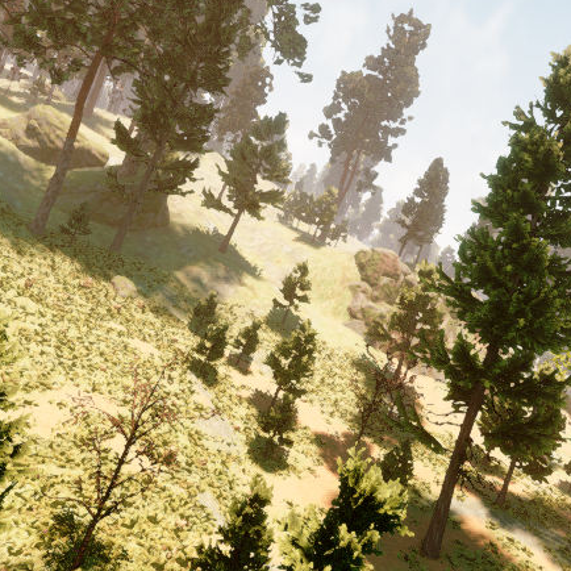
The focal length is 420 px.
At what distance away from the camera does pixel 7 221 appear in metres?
31.0

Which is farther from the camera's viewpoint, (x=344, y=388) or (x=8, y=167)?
(x=8, y=167)

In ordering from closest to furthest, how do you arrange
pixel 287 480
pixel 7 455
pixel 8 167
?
1. pixel 7 455
2. pixel 287 480
3. pixel 8 167

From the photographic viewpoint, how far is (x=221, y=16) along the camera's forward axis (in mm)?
35075

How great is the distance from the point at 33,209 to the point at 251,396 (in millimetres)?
24391

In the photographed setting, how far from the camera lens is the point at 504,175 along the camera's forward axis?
733 inches

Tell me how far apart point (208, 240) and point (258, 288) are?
9755mm

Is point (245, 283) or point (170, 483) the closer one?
point (170, 483)

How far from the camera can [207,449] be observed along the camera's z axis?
2055 cm

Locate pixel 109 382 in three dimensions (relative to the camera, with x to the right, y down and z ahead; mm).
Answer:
(-8069, 4477, 21146)

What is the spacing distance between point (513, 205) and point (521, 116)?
4.76 metres

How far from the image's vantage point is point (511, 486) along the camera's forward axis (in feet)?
92.2

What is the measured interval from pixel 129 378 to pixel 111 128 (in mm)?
60070

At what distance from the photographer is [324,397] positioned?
3174 centimetres

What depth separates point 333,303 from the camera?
50146mm

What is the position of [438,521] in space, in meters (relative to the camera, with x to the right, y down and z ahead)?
(7.10, 10.78, 19.09)

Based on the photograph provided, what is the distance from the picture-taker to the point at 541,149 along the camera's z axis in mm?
16528

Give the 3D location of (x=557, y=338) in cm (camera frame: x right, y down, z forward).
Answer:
(1235, 241, 1788)

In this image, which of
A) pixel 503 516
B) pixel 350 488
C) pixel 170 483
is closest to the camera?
pixel 350 488

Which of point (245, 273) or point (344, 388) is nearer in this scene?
point (344, 388)

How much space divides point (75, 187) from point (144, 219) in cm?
638

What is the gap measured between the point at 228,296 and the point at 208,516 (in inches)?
1024

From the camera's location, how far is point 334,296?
50.7 metres
